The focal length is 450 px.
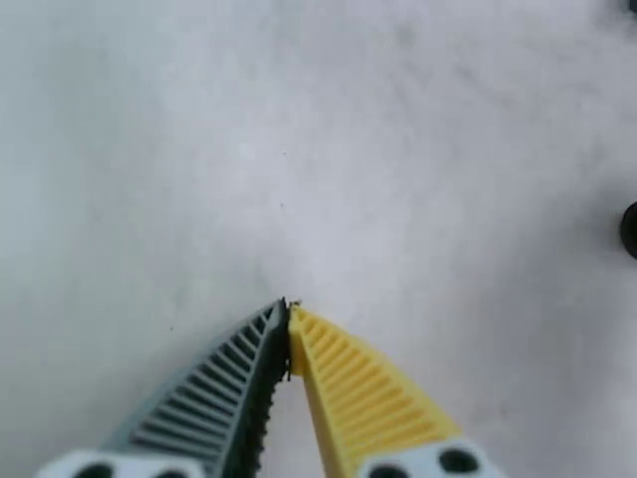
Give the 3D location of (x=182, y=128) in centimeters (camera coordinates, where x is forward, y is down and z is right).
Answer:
(17.0, -4.2, -5.2)

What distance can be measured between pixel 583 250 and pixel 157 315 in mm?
146

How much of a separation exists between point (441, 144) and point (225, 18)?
0.099 m

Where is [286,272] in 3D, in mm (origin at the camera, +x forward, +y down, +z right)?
(156, 11, -12)

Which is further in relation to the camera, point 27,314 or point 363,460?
point 27,314

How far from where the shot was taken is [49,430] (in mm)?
149

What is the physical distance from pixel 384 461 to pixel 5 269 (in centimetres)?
15.4

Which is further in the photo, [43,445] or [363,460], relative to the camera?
[43,445]

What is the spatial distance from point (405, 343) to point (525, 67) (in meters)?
0.111

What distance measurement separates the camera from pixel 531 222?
15.5cm

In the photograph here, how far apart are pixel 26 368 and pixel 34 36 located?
0.438 ft

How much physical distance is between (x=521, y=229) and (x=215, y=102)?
0.121 meters

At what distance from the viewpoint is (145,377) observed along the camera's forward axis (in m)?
0.150

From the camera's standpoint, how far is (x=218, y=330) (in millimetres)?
152

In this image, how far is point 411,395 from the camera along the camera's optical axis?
9.3 cm

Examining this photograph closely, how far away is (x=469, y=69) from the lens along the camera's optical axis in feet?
0.557

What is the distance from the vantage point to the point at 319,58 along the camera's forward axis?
175mm

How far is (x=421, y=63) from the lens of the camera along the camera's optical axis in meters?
0.172

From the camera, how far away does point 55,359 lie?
155mm

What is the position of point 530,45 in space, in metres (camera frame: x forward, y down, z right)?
(0.170, -0.074, 0.079)

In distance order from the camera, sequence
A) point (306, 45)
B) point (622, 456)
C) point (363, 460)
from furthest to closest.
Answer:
point (306, 45)
point (622, 456)
point (363, 460)

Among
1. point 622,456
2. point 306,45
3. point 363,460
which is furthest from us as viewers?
point 306,45

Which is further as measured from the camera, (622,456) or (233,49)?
(233,49)
